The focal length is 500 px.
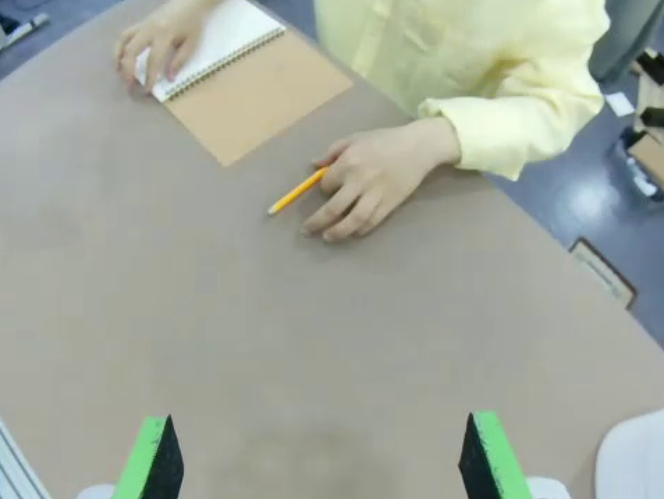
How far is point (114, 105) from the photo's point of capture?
606 mm

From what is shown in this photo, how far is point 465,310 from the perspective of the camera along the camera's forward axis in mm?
514

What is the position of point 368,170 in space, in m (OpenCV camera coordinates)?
(0.036, -0.079, 0.500)

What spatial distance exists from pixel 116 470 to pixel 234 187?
0.33m

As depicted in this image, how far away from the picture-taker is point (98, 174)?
559mm

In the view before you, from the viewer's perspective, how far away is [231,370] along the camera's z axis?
18.57 inches

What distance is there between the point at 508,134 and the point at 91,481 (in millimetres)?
575

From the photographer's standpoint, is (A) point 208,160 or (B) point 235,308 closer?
(B) point 235,308

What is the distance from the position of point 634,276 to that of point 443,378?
57.72 inches

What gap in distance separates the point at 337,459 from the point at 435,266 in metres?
0.22

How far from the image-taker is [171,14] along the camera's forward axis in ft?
1.94

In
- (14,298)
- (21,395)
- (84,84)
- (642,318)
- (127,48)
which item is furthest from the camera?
(642,318)

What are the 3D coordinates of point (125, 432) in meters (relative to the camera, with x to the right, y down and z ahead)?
(-0.199, 0.174, 0.437)

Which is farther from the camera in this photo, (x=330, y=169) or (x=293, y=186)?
(x=293, y=186)

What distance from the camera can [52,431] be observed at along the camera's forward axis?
0.43m

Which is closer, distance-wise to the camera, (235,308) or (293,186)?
(235,308)

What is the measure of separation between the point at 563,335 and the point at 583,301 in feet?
0.17

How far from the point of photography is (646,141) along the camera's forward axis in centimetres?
167.4

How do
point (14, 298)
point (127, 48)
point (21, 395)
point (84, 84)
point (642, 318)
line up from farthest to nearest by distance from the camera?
point (642, 318) → point (84, 84) → point (127, 48) → point (14, 298) → point (21, 395)

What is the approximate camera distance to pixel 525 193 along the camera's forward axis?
169.0 cm

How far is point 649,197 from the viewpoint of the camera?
1.63m

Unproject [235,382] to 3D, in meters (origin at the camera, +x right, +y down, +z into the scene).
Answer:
(-0.092, 0.127, 0.467)

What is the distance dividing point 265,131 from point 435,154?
206 millimetres
